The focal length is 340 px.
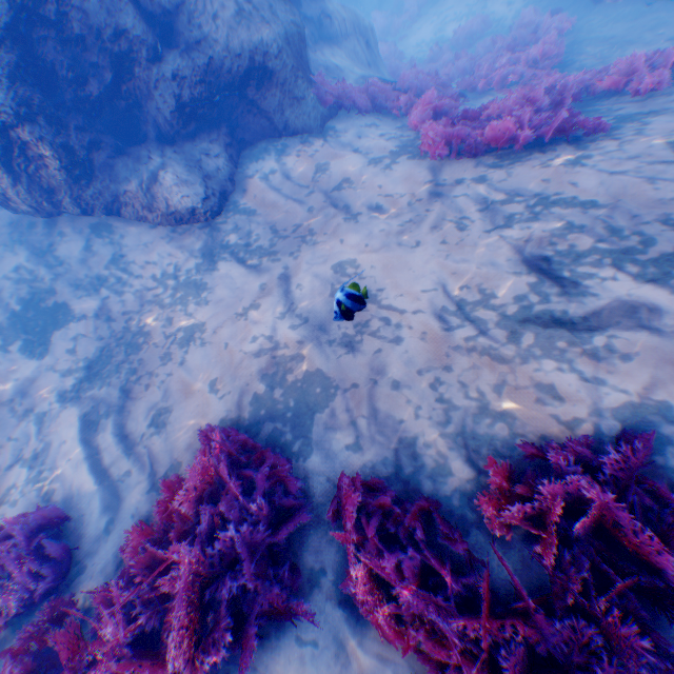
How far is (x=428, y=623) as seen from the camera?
2152mm

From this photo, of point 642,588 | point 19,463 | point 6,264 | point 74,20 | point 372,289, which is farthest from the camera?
point 6,264

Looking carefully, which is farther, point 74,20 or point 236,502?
point 74,20

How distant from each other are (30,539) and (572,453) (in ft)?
16.8

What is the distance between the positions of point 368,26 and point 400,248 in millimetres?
10351

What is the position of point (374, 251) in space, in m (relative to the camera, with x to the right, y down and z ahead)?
(0.53, -1.23, 4.81)

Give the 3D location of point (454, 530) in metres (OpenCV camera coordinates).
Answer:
(0.88, 1.44, 2.52)

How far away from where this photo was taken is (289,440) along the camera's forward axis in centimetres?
355

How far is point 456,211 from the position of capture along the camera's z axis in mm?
4730

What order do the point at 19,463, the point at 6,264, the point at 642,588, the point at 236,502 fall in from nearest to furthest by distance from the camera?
the point at 642,588, the point at 236,502, the point at 19,463, the point at 6,264

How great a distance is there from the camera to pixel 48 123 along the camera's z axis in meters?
5.48

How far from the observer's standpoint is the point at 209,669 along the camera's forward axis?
2.24 meters

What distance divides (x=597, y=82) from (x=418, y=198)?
478 centimetres

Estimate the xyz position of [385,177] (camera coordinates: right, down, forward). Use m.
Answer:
(0.85, -2.76, 5.83)

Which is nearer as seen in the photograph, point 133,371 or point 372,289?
point 372,289

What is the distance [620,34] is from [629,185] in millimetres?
8415

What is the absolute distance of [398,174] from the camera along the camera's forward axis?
577cm

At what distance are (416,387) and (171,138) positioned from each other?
6850 millimetres

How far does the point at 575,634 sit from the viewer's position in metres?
1.80

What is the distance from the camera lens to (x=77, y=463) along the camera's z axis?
4406 mm

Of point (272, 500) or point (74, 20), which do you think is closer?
point (272, 500)

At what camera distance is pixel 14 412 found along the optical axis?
5.27 metres

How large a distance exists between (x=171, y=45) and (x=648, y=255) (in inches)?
319
